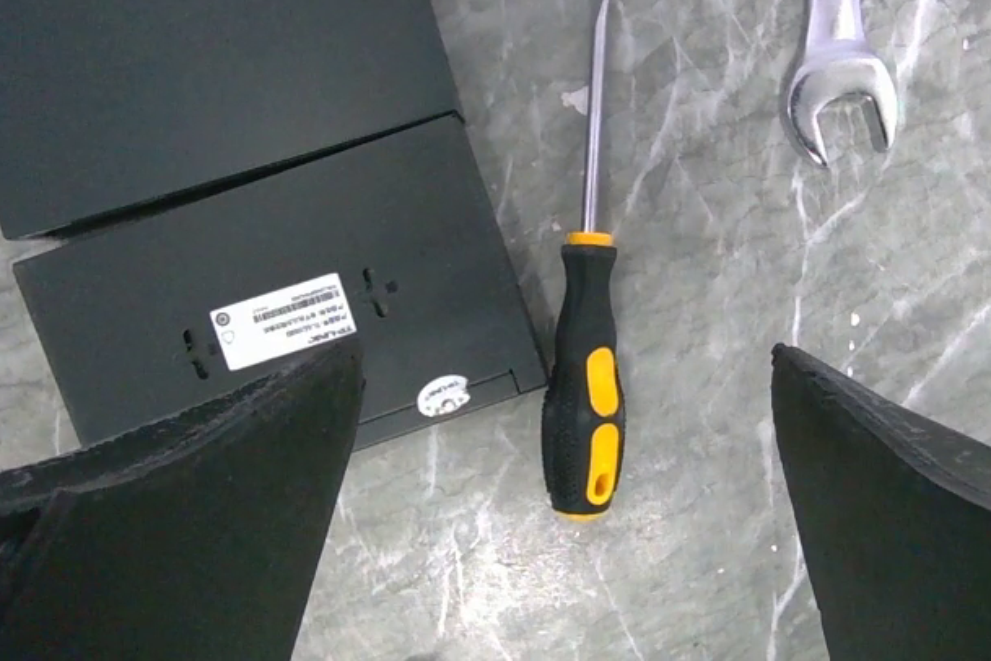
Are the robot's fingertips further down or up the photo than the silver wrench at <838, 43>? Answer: Down
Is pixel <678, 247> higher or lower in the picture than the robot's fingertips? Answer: Higher
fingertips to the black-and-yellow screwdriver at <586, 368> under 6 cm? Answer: No
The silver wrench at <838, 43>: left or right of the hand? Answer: Right
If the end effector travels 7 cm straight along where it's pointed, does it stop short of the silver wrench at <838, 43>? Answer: Yes
